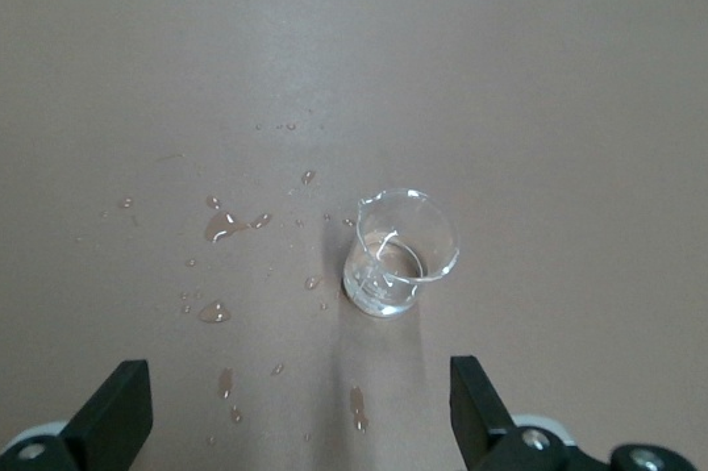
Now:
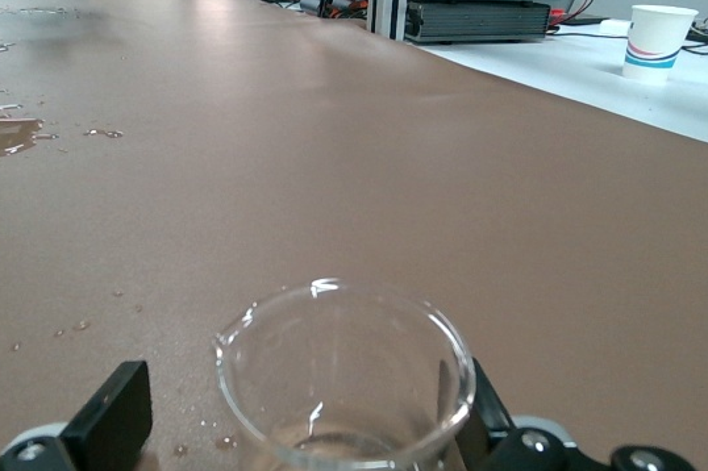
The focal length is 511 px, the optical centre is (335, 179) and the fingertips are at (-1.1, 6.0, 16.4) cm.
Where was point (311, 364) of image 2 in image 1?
[398, 216]
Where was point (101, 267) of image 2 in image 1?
[305, 85]
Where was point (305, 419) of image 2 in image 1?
[386, 235]
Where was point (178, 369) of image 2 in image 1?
[334, 173]
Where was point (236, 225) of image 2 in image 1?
[394, 82]
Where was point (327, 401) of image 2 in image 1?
[398, 231]
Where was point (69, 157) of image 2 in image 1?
out of view
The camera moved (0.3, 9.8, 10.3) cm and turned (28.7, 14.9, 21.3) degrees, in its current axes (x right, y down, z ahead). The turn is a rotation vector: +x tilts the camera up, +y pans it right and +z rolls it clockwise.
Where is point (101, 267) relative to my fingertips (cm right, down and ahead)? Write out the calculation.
Match in image 1: (305, 85)
Lens distortion: small
Corrected for the turn = (305, 85) rotated by (-28.7, -14.9, -21.3) degrees = (177, 392)
Disparity in y = 392 - 267 = 125 px
Pixels from centre = 392 - 179 = 213 px
Depth = (focal length · move down - pixels from centre · move ahead) / disparity = (511 · 9.8 - 213 · 10.3) / 125 = (5007.8 - 2193.9) / 125 = 2813.9 / 125 = 22.5 cm
Right of the camera = (x - centre x) · depth / focal length = (101 - 335) · 22.5 / 511 = -10.3 cm
Down from the camera = (y - centre y) · depth / focal length = (267 - 179) · 22.5 / 511 = 3.9 cm
Offset = (right, down, depth) - fingertips = (-10.3, 3.9, 22.5) - (-1.1, 6.0, 16.4) = (-9.2, -2.1, 6.1) cm
Is that point where the fingertips would close? no
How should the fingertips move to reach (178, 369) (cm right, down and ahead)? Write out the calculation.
Match in image 1: (334, 173)
Lens distortion: small
Corrected for the turn = (334, 173) rotated by (-28.7, -14.9, -21.3) degrees = (240, 480)
Disparity in y = 480 - 369 = 111 px
Pixels from centre = 480 - 179 = 301 px
Depth = (focal length · move down - pixels from centre · move ahead) / disparity = (511 · 9.8 - 301 · 10.3) / 111 = (5007.8 - 3100.3) / 111 = 1907.5 / 111 = 17.2 cm
Right of the camera = (x - centre x) · depth / focal length = (178 - 335) · 17.2 / 511 = -5.3 cm
Down from the camera = (y - centre y) · depth / focal length = (369 - 179) · 17.2 / 511 = 6.4 cm
Offset = (right, down, depth) - fingertips = (-5.3, 6.4, 17.2) - (-1.1, 6.0, 16.4) = (-4.2, 0.4, 0.8) cm
Is that point where the fingertips would close? maybe
